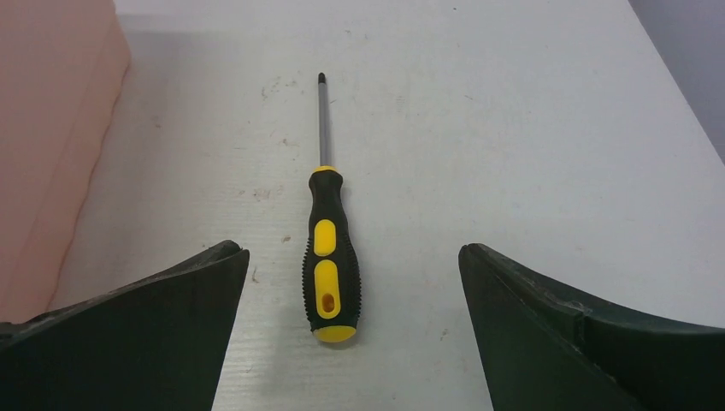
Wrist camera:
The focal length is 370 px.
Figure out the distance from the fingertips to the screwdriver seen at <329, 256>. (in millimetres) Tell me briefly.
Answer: Distance from the claw tips to the screwdriver seen at <329, 256> is estimated at 42 millimetres.
